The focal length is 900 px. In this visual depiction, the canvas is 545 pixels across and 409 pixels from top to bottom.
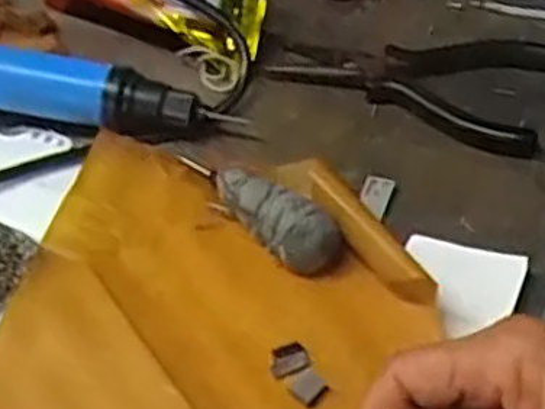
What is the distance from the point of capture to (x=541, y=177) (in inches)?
17.63

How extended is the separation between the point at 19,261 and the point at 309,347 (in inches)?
5.54

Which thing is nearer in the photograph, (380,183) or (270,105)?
(380,183)

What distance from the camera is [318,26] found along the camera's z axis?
57.3cm

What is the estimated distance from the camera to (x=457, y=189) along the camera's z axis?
44.4cm

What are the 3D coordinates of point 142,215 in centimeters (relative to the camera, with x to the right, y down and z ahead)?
(-6.3, 0.5, 43.7)

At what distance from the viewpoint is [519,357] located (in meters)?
0.270

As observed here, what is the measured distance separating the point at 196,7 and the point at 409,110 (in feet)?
0.445

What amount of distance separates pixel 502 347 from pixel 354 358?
0.333ft

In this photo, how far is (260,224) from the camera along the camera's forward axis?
1.319 ft

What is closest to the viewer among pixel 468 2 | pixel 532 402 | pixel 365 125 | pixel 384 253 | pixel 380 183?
pixel 532 402

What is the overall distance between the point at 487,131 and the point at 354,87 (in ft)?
0.284

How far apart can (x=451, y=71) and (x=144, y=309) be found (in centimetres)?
23.6

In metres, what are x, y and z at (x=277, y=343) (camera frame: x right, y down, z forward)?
(0.002, 0.058, 0.377)

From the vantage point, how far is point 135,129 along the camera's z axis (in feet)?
1.560

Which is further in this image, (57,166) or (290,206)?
(57,166)

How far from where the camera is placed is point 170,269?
1.352ft

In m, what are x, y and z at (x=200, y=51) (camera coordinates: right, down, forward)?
(-0.043, -0.091, 0.531)

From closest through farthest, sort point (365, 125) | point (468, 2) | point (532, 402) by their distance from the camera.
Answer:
point (532, 402), point (365, 125), point (468, 2)

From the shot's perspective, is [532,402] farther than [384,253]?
No

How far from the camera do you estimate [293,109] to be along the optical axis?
502 millimetres

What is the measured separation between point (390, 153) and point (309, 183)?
6.5cm

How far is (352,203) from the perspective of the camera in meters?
0.402
